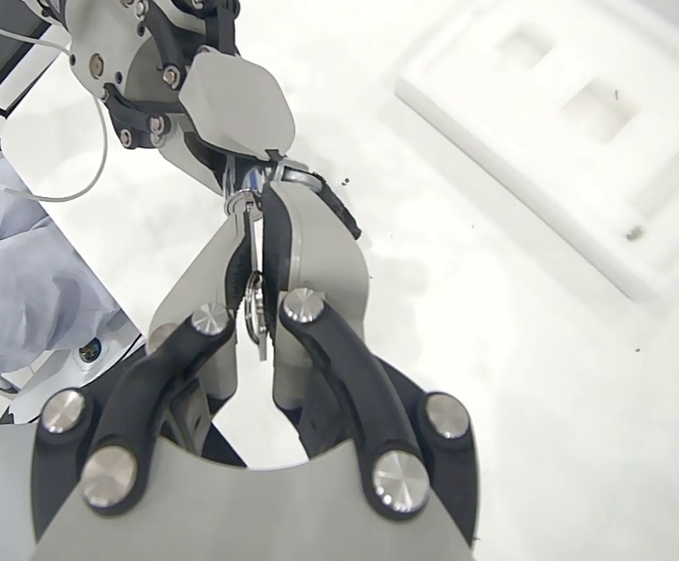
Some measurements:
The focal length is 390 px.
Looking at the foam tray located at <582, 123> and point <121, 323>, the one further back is point <121, 323>.
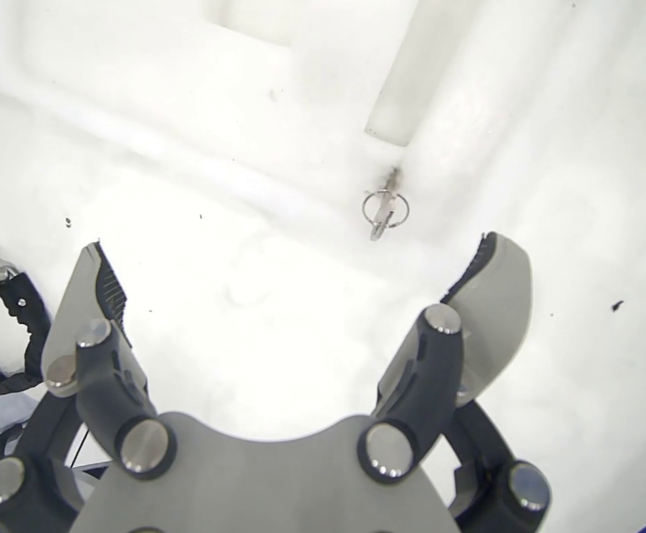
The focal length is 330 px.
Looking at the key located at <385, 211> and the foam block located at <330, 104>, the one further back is the key.
